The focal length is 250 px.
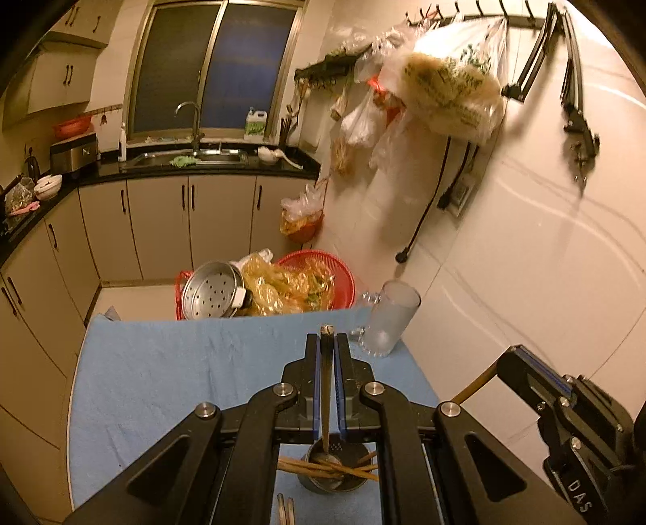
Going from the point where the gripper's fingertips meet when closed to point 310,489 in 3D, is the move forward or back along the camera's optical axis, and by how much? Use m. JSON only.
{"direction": "forward", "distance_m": 0.123}

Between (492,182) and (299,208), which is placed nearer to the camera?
(492,182)

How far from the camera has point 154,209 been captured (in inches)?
42.46

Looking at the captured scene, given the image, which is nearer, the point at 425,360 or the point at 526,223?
the point at 526,223

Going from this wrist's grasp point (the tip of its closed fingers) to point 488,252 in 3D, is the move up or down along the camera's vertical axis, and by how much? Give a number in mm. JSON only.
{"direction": "up", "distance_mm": 87}

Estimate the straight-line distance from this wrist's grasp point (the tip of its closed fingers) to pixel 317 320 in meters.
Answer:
0.42

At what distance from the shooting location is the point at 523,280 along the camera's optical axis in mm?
363

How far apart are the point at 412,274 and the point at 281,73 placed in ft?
5.39

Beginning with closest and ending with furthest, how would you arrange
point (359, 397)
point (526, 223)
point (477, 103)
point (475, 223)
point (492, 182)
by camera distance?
point (359, 397), point (477, 103), point (526, 223), point (492, 182), point (475, 223)

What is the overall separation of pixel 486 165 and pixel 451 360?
470 mm

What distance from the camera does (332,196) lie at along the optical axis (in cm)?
115.3

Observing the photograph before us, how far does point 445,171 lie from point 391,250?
32.0 centimetres

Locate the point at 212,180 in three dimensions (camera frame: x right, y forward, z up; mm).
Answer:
(-564, 1113, 494)

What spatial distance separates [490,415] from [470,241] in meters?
0.41

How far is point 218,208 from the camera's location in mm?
1227

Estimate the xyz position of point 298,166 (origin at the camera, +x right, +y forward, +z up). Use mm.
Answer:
(-132, 1288, 622)

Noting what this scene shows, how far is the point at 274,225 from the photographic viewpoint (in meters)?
1.42

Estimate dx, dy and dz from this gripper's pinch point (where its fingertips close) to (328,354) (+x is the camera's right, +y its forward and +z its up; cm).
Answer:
(0.3, -1.7, -0.2)

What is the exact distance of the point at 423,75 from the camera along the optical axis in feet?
1.01

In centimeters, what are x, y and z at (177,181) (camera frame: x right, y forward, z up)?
(-74.2, 103.8, 48.7)

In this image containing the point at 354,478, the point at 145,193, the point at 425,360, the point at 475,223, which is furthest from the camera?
the point at 145,193

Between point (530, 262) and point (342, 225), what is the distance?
2.645 feet

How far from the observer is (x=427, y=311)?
0.62 meters

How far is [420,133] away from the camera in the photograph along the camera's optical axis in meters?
0.49

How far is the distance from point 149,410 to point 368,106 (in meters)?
0.97

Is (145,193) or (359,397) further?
(145,193)

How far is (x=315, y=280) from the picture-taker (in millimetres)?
958
